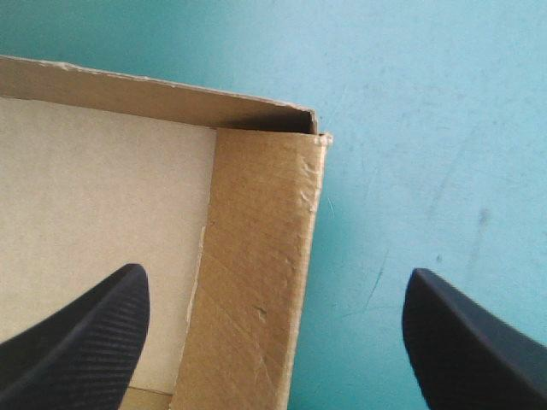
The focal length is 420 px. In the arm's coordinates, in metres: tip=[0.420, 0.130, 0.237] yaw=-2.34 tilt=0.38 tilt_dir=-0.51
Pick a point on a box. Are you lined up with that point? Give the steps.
Box: at (189, 183)
Where the gripper would land: (297, 238)
Error right in the picture ~ -0.067 m
Error up in the picture ~ 0.034 m
Picture right, in the arm's axes = (cos(yaw), sin(yaw)) = (cos(-2.34), sin(-2.34)) = (-0.696, -0.718)
Picture up, in the arm's axes = (-sin(yaw), cos(yaw)) = (0.718, -0.696)
Move = error right * picture right + error up * picture up = -0.067 * (-0.696, -0.718) + 0.034 * (0.718, -0.696) = (0.071, 0.024) m
Target = tip + move = (0.420, 0.130) + (0.071, 0.024) = (0.491, 0.154) m
Distance to move = sqrt(0.071**2 + 0.024**2) = 0.075 m
Lined up (within 0.02 m)? 0.075 >= 0.02, so no
